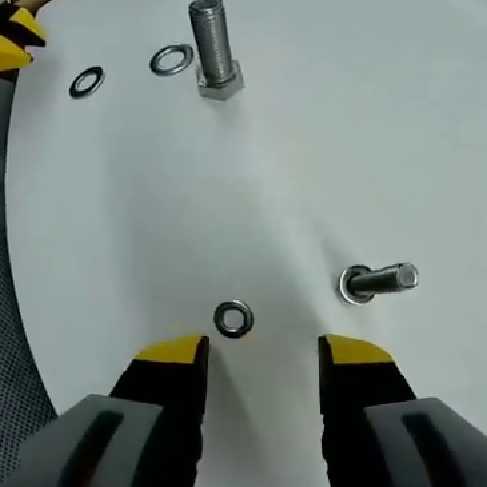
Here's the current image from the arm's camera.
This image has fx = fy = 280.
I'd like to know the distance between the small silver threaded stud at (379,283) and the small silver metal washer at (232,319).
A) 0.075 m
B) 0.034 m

A) 0.075 m

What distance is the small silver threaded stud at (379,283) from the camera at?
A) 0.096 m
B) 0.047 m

A) 0.096 m

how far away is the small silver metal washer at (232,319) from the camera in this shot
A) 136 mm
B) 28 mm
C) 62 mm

A) 136 mm

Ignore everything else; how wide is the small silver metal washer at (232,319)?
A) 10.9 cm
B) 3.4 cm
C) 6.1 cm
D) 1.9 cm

D) 1.9 cm

